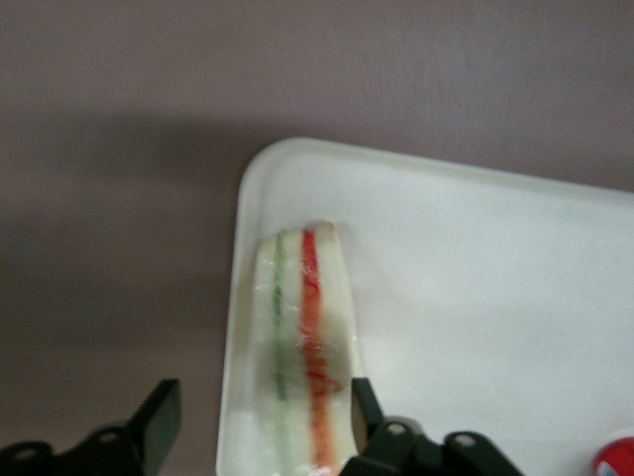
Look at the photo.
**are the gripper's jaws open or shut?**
open

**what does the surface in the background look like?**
plain greyish-brown surface

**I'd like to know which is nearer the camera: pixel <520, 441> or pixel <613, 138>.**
pixel <613, 138>

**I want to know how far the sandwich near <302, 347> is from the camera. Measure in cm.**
21.3 cm

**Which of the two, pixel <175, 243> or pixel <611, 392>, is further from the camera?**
pixel <611, 392>

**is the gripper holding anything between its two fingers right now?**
no, nothing

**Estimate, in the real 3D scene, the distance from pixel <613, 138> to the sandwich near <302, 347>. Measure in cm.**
22.0 cm

